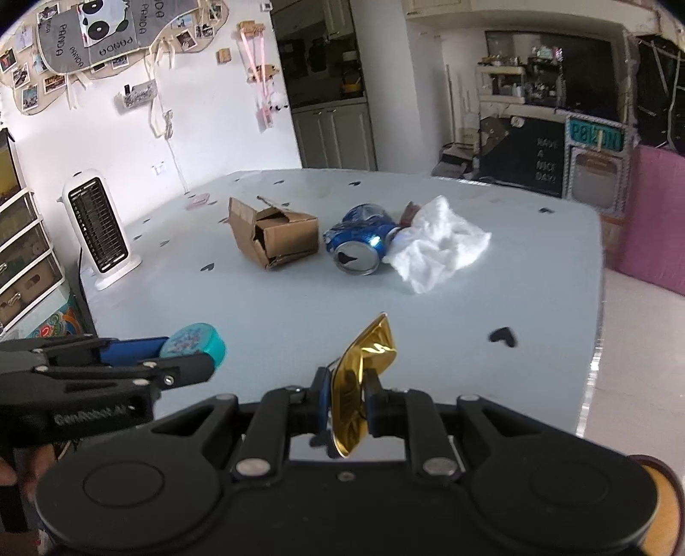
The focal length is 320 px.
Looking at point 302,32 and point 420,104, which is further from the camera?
point 302,32

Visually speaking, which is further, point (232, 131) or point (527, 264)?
point (232, 131)

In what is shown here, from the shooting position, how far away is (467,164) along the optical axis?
86.76 inches

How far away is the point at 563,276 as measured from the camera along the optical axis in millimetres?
324

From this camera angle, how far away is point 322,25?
2.073m

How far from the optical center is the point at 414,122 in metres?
2.023

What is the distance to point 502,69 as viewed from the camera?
149.7 cm

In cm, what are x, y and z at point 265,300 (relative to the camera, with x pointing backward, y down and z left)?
(-37.9, 0.3, 10.4)

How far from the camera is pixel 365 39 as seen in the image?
5.872 feet

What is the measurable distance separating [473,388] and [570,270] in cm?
22.7

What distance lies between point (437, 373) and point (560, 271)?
0.735 feet

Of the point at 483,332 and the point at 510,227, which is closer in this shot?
the point at 483,332

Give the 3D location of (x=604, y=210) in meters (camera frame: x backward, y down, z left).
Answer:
(-1.466, -0.547, -1.574)

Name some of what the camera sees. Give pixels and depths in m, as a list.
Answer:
- white heater (99,231): 0.463 m
- crumpled gold foil wrapper (357,380): 0.131 m

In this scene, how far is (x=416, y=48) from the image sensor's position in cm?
171.6

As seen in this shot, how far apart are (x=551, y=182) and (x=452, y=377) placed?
6.747 feet

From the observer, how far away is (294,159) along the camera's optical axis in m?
1.422

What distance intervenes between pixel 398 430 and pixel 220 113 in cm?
134.9
